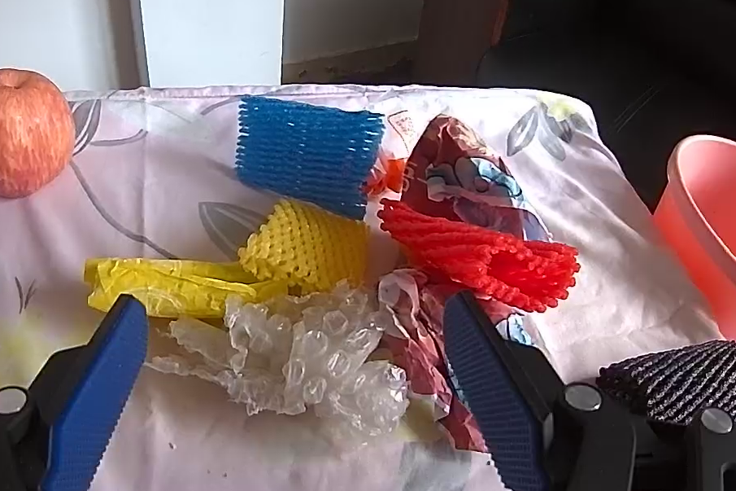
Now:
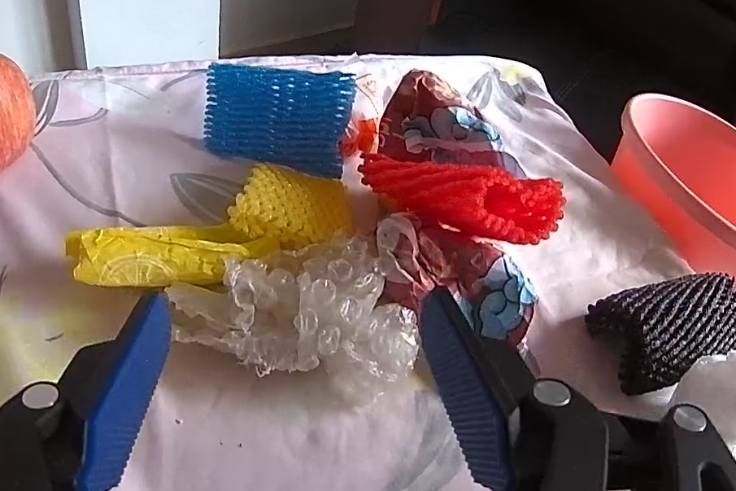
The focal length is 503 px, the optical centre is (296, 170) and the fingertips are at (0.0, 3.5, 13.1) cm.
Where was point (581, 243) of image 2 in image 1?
[608, 298]
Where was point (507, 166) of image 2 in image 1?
[524, 226]
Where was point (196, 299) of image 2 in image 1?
[198, 335]
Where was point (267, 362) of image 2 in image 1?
[256, 403]
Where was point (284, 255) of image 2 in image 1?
[286, 300]
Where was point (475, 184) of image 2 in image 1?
[479, 251]
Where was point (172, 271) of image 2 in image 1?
[180, 305]
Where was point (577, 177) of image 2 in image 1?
[613, 225]
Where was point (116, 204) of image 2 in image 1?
[144, 230]
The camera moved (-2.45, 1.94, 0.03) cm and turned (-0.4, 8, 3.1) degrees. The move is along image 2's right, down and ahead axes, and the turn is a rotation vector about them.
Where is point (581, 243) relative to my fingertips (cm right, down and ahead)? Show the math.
In image 1: (608, 298)
Lens distortion: too large to triangulate
Depth ≈ 27.3 cm
Right of the camera ≈ 17.7 cm
Down from the camera ≈ 4.5 cm
From the fingertips = (right, down, depth) − fingertips = (17.7, 4.5, 27.3) − (0.0, 3.5, 13.1) = (17.7, 1.0, 14.2) cm
If I closed now, would that point be between the fingertips? no
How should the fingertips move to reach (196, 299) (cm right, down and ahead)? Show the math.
In image 1: (198, 335)
Lens distortion: small
Corrected for the turn = (198, 335) rotated by (0.4, -8, -3.1) degrees = (132, 344)
Shift in x = 132 − 196 = -64 px
Pixels from centre = 132 − 296 = -164 px
Depth = (focal length × move right − pixels from centre × move ahead) ÷ shift = (503 × (-2.45) − (-164) × 0.03) ÷ (-64) = (-1232.35 − (-4.92)) ÷ (-64) = -1227.43 ÷ (-64) = 19.2 cm
Right of the camera ≈ -4.0 cm
Down from the camera ≈ 5.1 cm
From the fingertips = (right, down, depth) − fingertips = (-4.0, 5.1, 19.2) − (0.0, 3.5, 13.1) = (-4.0, 1.6, 6.1) cm
If I closed now, would that point be between the fingertips? no
